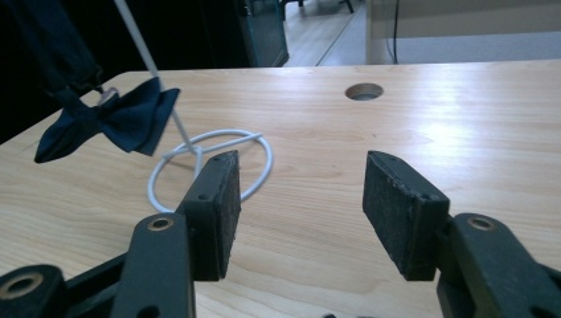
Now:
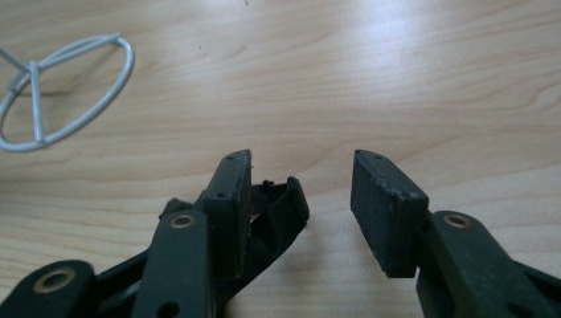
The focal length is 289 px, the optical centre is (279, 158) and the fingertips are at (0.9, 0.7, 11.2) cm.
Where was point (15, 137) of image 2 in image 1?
[165, 200]
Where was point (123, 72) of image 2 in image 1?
[266, 168]
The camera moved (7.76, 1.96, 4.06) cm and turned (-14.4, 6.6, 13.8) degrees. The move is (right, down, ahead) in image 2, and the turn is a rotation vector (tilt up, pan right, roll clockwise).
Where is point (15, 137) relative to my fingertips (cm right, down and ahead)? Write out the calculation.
Match in image 1: (165, 200)
Lens distortion: small
With the camera's turn undone = (165, 200) rotated by (14.4, -6.6, -13.8) degrees = (132, 159)
Shift in x = 132 - 15 = 117 px
Pixels from centre = 132 - 279 = -147 px
Depth = (focal length * move right - pixels from centre * move ahead) / shift = (289 * 7.76 - (-147) * 4.06) / 117 = (2242.64 - (-596.82)) / 117 = 2839.46 / 117 = 24.3 cm
Right of the camera: about -22.5 cm
Down from the camera: about -1.8 cm
From the fingertips = (right, down, depth) - fingertips = (-22.5, -1.8, 24.3) - (0.9, 0.7, 11.2) = (-23.4, -2.5, 13.1) cm
Between the fingers? no
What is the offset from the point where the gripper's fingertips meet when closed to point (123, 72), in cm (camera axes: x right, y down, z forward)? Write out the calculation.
Match in image 1: (266, 168)
Lens distortion: small
With the camera's turn undone = (266, 168) rotated by (14.4, -6.6, -13.8) degrees = (226, 102)
Shift in x = 226 - 123 = 103 px
Pixels from centre = 226 - 279 = -53 px
Depth = (focal length * move right - pixels from centre * move ahead) / shift = (289 * 7.76 - (-53) * 4.06) / 103 = (2242.64 - (-215.18)) / 103 = 2457.82 / 103 = 23.9 cm
Right of the camera = (x - centre x) * depth / focal length = (123 - 279) * 23.9 / 289 = -12.9 cm
Down from the camera = (y - centre y) * depth / focal length = (72 - 158) * 23.9 / 289 = -7.1 cm
From the fingertips = (right, down, depth) - fingertips = (-12.9, -7.1, 23.9) - (0.9, 0.7, 11.2) = (-13.8, -7.8, 12.7) cm
Between the fingers? no
